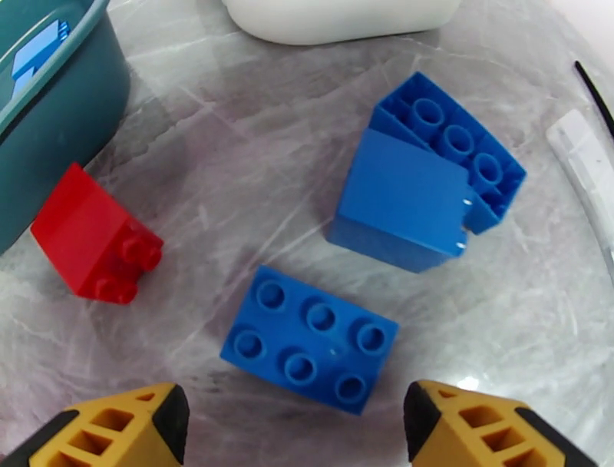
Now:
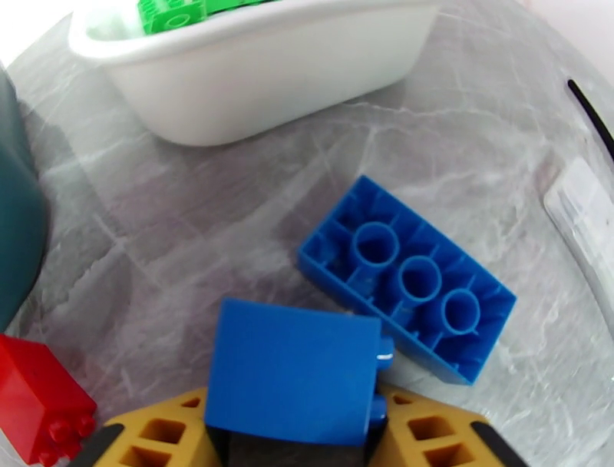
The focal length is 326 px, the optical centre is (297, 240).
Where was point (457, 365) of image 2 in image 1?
[487, 212]
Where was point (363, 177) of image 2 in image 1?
[417, 72]
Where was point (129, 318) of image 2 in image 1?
[213, 161]
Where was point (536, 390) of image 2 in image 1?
[545, 274]
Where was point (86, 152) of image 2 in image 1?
[169, 44]
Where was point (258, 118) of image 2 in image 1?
[337, 29]
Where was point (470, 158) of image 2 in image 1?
[489, 91]
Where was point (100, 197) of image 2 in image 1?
[188, 75]
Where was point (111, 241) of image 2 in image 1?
[199, 105]
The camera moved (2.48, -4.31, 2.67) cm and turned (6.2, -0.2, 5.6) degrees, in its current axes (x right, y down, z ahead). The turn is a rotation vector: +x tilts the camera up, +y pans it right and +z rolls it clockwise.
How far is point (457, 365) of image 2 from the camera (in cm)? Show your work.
Same point in image 1: (487, 212)
Lens distortion: too large to triangulate
Depth by eye ≈ 8.1 cm
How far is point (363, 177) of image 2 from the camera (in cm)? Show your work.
Same point in image 1: (417, 72)
Lens distortion: too large to triangulate
Depth by eye ≈ 9.5 cm
